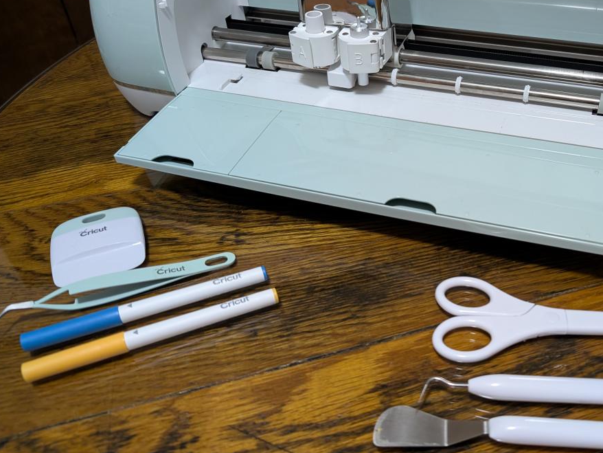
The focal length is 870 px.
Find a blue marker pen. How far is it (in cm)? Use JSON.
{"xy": [139, 308], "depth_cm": 50.7}
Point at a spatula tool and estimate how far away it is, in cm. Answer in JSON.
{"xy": [555, 434], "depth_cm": 44.0}
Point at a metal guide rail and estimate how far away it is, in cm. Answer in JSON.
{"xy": [463, 73], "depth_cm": 59.9}
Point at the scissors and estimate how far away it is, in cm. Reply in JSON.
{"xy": [540, 321], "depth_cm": 49.2}
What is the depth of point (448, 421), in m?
0.453
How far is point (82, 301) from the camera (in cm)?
52.4
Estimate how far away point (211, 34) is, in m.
0.664
